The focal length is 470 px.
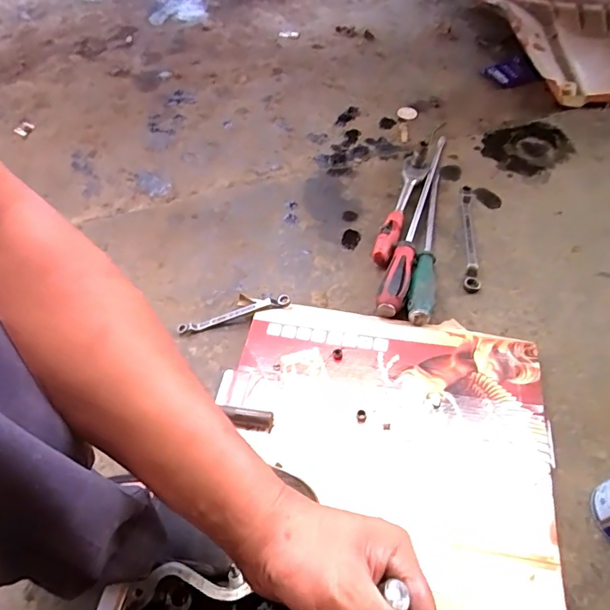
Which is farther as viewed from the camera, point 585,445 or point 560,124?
point 560,124

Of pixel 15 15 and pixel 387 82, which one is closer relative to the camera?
pixel 387 82

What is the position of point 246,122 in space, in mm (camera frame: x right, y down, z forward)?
(-112, -350, 912)

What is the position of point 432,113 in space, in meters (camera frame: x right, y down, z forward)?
(0.253, -0.381, 0.943)

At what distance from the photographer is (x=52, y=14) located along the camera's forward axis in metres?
1.15

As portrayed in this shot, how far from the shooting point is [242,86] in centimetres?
97.4

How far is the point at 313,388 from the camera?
21.14 inches

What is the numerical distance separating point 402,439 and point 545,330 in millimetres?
241

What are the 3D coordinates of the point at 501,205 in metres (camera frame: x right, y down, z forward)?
(0.303, -0.153, 0.733)

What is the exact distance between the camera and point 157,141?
0.89 metres

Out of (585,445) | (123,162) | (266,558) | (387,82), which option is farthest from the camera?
(387,82)

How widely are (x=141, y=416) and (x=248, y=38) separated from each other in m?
1.05

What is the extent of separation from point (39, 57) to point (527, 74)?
1.08m

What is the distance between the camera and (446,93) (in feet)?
3.19

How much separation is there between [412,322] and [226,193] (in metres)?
0.38

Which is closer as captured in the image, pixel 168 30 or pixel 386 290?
pixel 386 290

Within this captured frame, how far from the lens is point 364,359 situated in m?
0.55

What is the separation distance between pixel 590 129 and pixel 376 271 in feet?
1.87

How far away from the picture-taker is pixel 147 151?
871mm

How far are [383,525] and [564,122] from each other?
869mm

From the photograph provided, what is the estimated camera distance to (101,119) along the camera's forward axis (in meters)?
0.91

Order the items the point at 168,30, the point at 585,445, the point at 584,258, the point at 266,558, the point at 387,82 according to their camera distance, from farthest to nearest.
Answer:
the point at 168,30
the point at 387,82
the point at 584,258
the point at 585,445
the point at 266,558

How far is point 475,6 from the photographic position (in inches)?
49.67
